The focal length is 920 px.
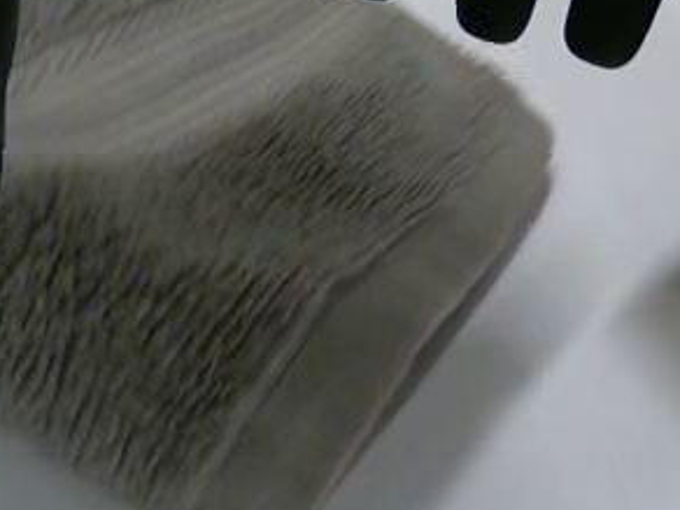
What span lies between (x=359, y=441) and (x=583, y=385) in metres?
0.077

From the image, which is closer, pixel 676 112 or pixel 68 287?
pixel 68 287

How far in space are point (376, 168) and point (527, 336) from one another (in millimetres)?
58

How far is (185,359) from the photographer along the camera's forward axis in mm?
171

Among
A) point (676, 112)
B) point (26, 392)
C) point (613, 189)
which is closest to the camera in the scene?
point (26, 392)

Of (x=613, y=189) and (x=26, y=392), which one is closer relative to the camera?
(x=26, y=392)

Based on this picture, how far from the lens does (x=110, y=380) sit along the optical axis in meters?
0.165

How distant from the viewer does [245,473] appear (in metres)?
0.168

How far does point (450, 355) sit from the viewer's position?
21.6cm

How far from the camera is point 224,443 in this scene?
16.8cm

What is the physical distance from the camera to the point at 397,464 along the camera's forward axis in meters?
0.190

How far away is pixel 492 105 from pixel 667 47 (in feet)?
0.553

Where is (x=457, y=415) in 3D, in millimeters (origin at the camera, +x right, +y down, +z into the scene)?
(26, 36, 206)

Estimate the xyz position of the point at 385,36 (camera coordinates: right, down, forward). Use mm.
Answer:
(13, -64, 267)

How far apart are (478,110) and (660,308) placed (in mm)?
80

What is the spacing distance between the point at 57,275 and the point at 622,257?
0.176 metres

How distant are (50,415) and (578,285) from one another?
155 millimetres

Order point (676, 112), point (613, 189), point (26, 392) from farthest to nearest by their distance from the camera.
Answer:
point (676, 112) > point (613, 189) > point (26, 392)

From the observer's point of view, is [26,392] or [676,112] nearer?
[26,392]

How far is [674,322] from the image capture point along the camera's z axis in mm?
270

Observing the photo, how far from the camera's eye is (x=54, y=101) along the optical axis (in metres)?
0.204

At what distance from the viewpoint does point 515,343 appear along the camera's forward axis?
0.230m

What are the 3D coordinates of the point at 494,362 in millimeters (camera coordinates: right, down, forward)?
(38, 26, 222)
